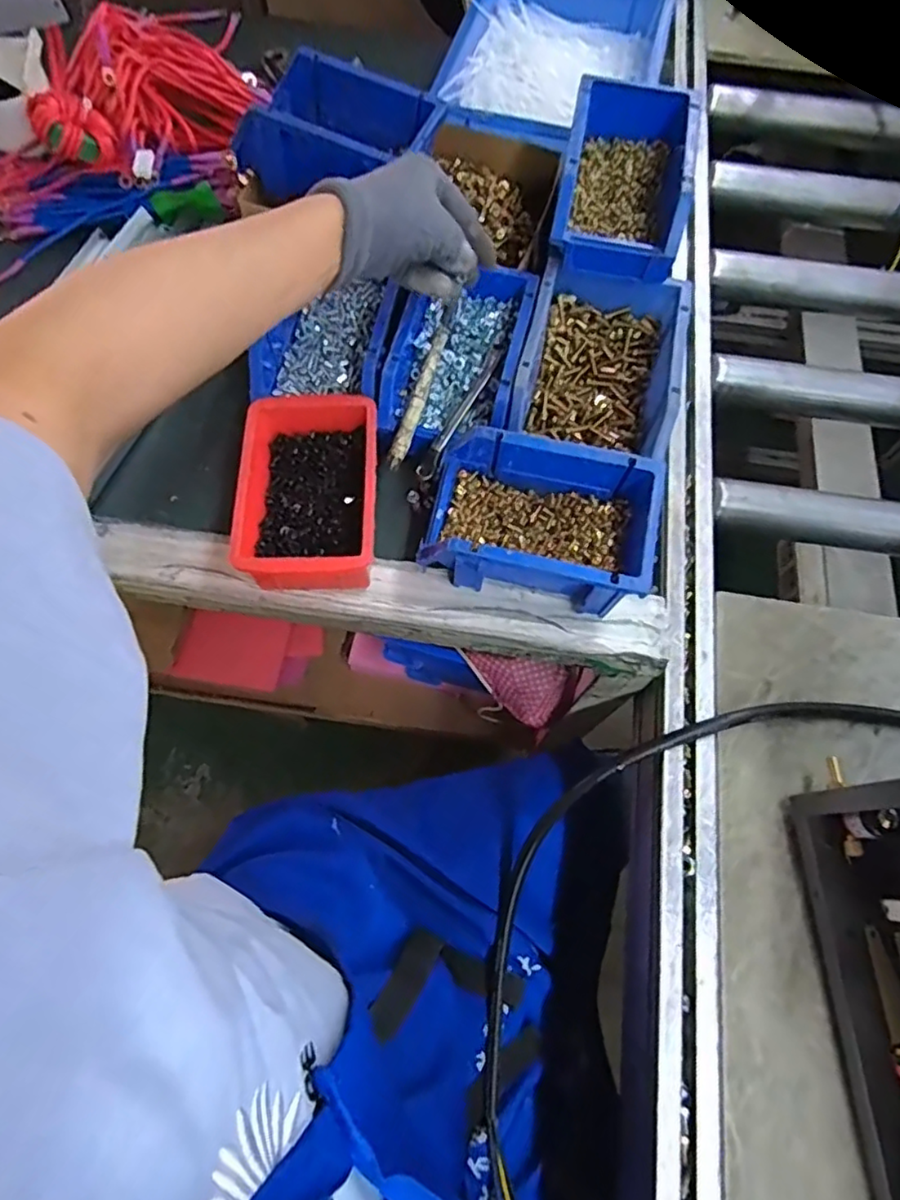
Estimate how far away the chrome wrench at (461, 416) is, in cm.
50.9
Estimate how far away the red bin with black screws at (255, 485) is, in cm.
47.9
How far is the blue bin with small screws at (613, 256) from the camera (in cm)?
51.5
